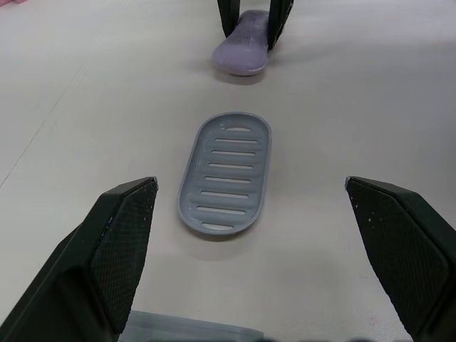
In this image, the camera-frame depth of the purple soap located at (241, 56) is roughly 10 in.
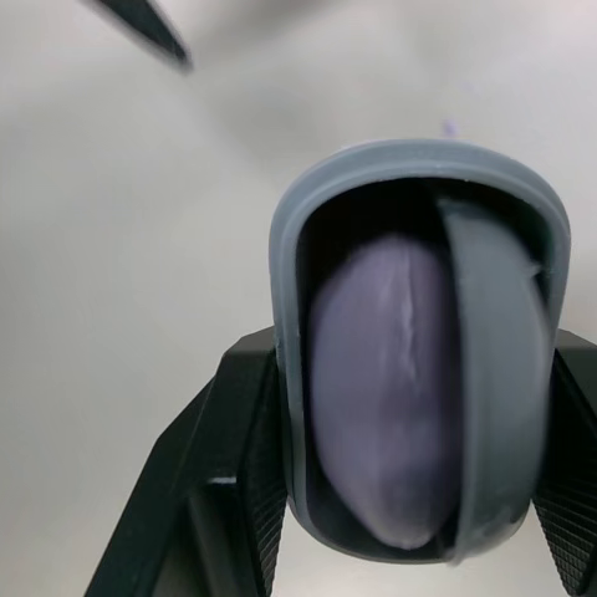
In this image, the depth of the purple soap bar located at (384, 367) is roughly 2 in.
